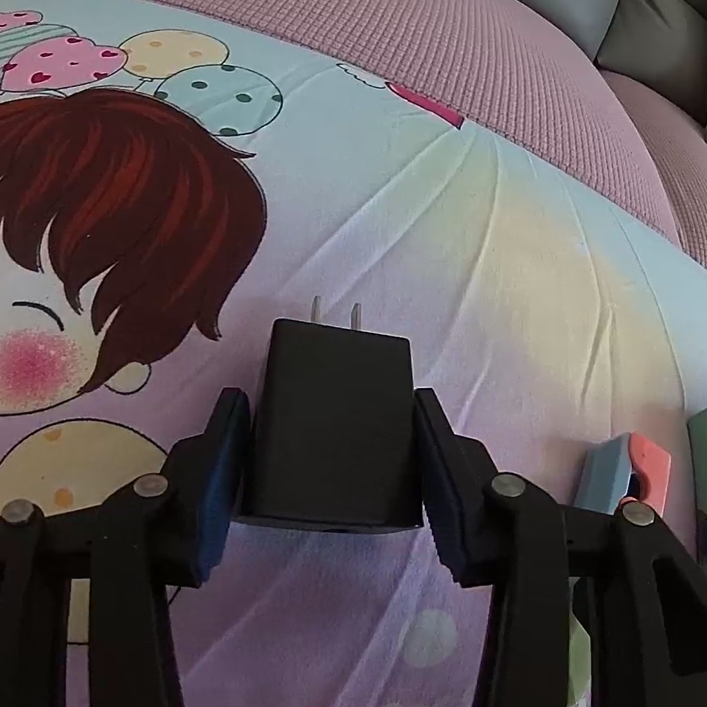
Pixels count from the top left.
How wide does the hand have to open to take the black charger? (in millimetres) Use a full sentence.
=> A gripper closing on the black charger needs an opening of about 37 millimetres.
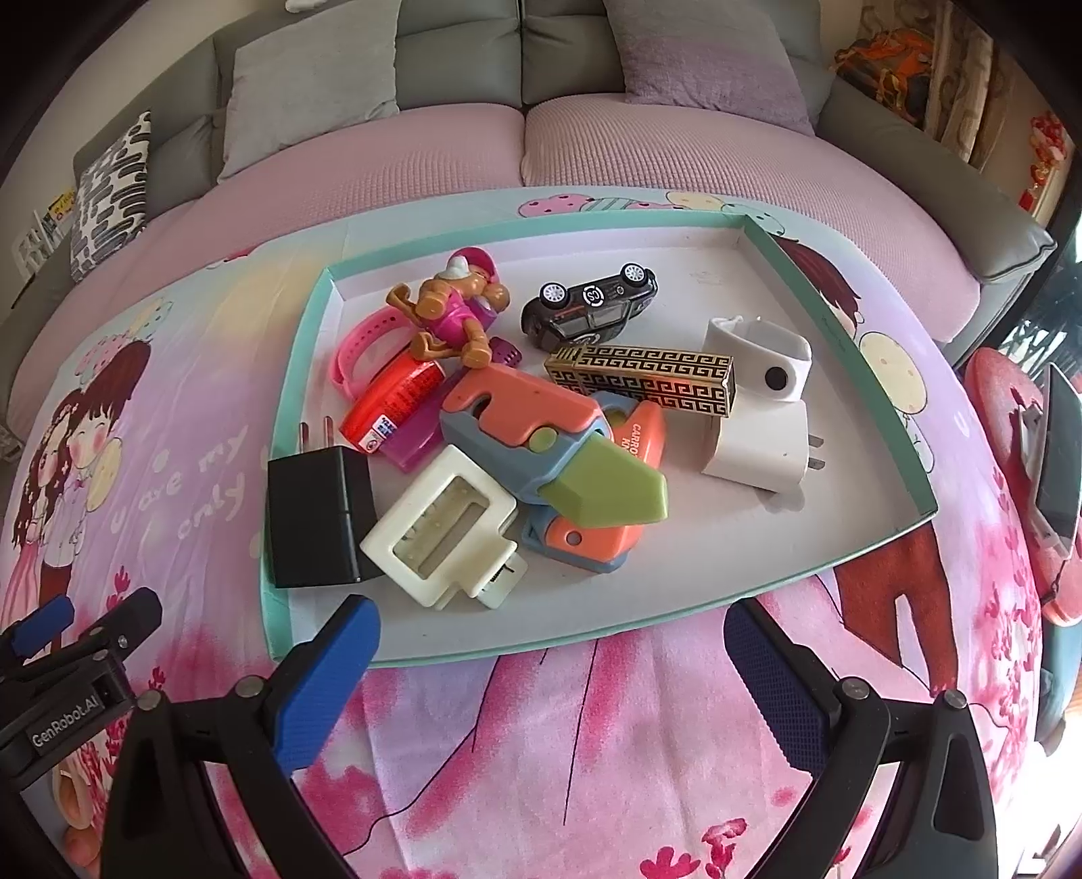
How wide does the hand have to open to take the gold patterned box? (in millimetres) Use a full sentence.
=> A gripper closing on the gold patterned box needs an opening of about 21 millimetres.
